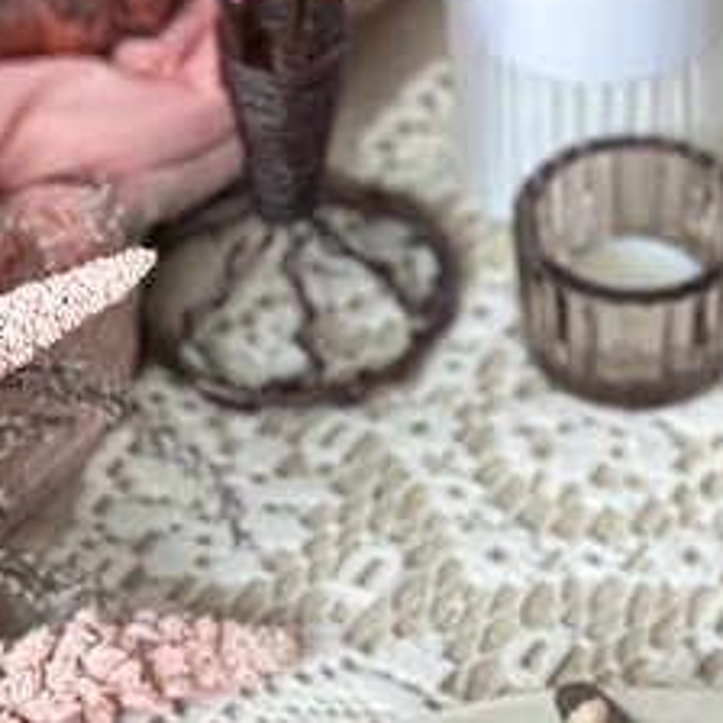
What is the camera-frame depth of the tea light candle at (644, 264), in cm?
91.6
